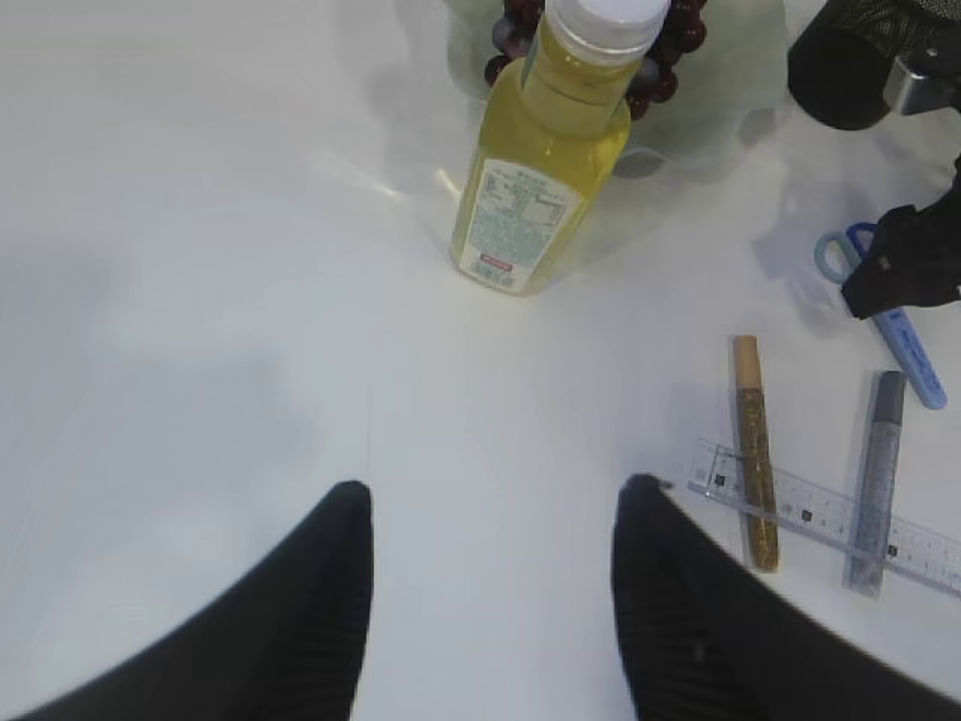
Q: Is the closest approach of the TCP's axis to the bottle seen at (556,128) within 3.8 cm?
A: Yes
B: No
A: B
Q: Tell me the sideways distance I'd have to cover to line up with the white cap.
A: 4 cm to the left
B: 4 cm to the right
A: B
Q: What's the along-axis gap between the gripper tips and the white cap?
A: 17 cm
B: 28 cm
A: A
Q: Vertically, in the gripper's view, how far is the white cap from the jaws' center line?
A: 8 cm up
B: 8 cm down
A: A
